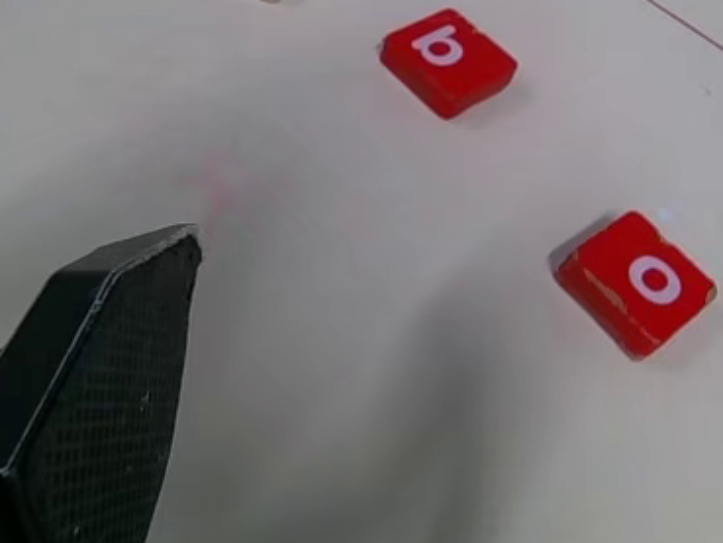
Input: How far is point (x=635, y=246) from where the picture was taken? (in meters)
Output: 0.199 m
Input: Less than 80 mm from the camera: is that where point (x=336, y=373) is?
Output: No
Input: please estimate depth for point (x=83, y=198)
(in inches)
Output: 7.0 in
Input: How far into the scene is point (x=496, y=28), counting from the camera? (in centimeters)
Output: 25.2 cm
